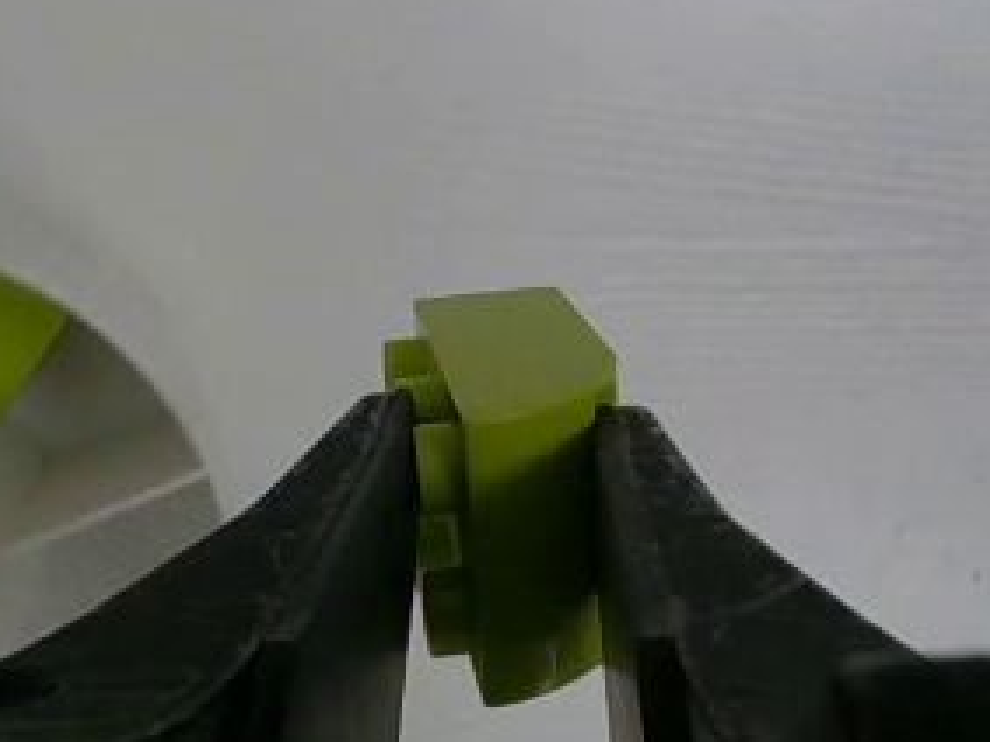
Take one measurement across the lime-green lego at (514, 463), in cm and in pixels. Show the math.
Real size ~ 4.8 cm
Edge pixels: (489, 295), (549, 686)
Size in pixels = sqrt((549 - 489)**2 + (686 - 295)**2) = 396 px
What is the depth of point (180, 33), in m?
0.347
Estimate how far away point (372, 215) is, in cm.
36.5
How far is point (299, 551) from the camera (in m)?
0.099
